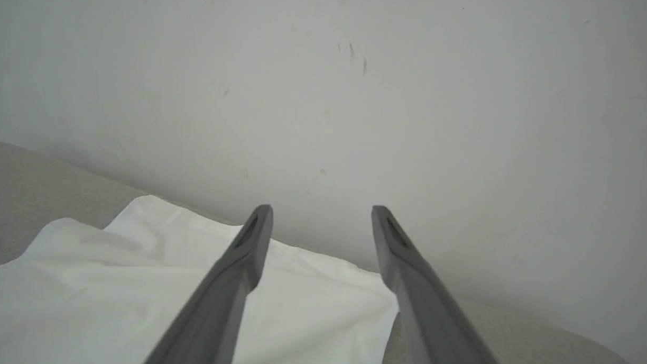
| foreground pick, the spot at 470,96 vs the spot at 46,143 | the spot at 470,96 |
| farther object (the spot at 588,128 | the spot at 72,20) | the spot at 72,20 |
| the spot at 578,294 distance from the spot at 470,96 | 0.372 meters |
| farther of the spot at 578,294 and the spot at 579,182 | the spot at 578,294 |
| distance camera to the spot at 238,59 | 0.335 meters |
